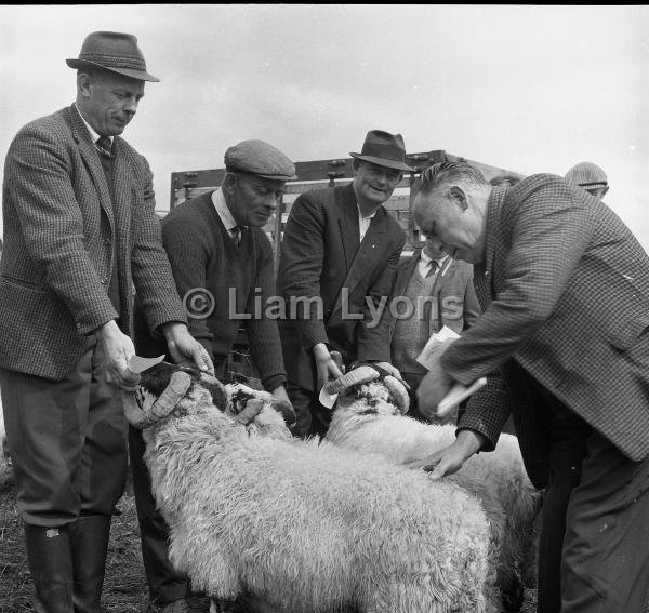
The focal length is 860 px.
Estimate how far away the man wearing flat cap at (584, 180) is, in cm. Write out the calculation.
Endpoints: (570, 168), (608, 191)
Physical size ≈ 28.6 cm
Apparent size = √((608 − 570)² + (191 − 168)²) = 44 px
Depth = focal length × physical size ÷ apparent size = 860 × 28.6 ÷ 44 = 559.0 cm
